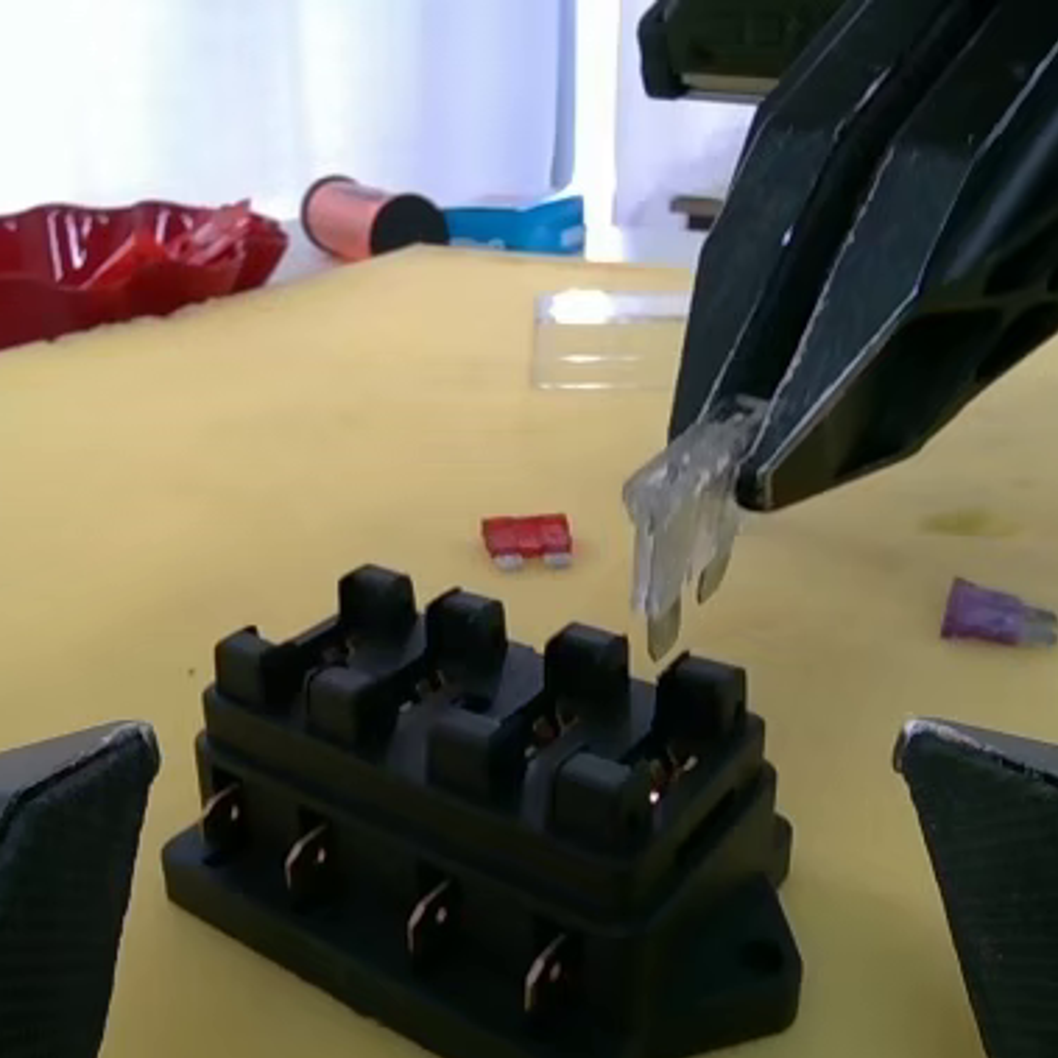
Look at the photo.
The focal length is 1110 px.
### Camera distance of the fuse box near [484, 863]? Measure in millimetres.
119 mm.

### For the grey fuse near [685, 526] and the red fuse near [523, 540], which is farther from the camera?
The red fuse.

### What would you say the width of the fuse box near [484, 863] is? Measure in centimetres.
5.0 cm.

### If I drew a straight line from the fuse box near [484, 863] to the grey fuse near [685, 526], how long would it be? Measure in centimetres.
4.3 cm.

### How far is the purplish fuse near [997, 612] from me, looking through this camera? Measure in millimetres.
204 mm.

